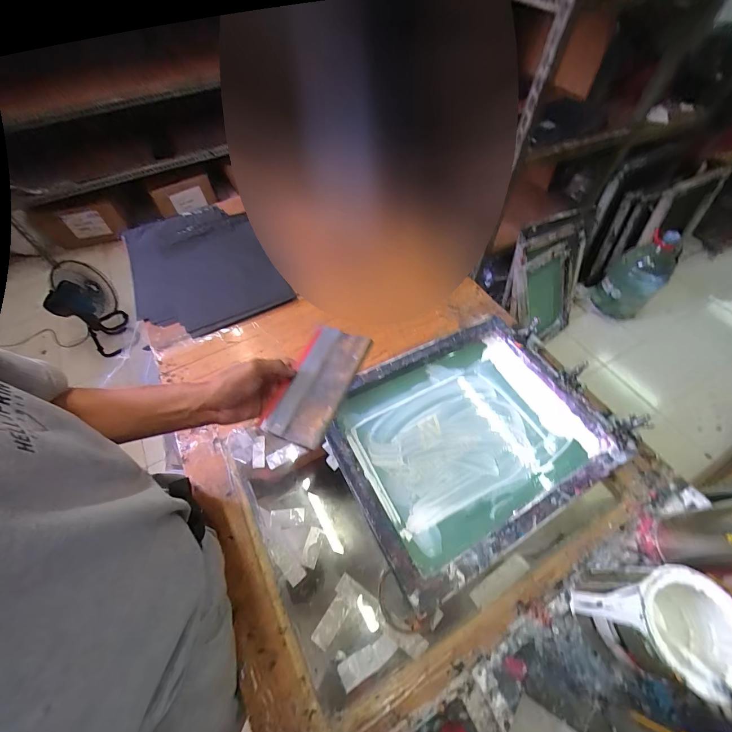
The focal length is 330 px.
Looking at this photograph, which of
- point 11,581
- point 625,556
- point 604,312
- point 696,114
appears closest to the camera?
point 11,581

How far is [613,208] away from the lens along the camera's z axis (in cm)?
161.4

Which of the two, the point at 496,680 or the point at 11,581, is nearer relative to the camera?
the point at 11,581

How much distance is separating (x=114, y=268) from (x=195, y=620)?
200.9cm

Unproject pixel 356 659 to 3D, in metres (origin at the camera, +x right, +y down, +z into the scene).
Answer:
(-0.013, 0.401, 0.445)

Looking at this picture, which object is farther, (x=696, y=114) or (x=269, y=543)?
(x=696, y=114)

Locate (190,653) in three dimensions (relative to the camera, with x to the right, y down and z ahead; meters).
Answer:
(-0.179, 0.293, 0.332)

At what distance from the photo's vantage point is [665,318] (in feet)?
5.693

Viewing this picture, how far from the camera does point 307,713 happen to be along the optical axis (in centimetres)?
41.5

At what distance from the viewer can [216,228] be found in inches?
33.80

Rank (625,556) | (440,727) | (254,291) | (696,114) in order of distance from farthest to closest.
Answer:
1. (696,114)
2. (254,291)
3. (625,556)
4. (440,727)

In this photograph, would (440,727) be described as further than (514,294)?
No

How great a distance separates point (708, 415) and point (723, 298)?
0.992 meters

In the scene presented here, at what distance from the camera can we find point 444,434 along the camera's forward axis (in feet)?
1.912

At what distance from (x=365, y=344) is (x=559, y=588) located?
1.505 feet

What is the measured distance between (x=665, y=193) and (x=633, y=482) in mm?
1706

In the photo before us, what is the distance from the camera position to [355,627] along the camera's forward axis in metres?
0.465

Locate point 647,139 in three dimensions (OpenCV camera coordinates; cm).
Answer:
(119.3, -96.1, 138.4)

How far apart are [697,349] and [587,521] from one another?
170.1cm

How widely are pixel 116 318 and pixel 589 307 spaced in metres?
2.423

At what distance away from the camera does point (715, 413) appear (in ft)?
4.639

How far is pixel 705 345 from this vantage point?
5.304ft

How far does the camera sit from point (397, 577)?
1.413 ft
